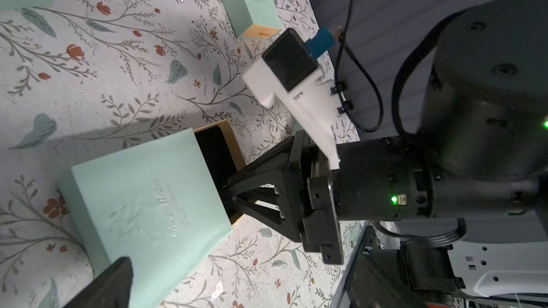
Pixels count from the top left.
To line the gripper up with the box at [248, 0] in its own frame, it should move 0.01 meters to the right and 0.11 meters up.
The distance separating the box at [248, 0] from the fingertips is 0.33 meters.
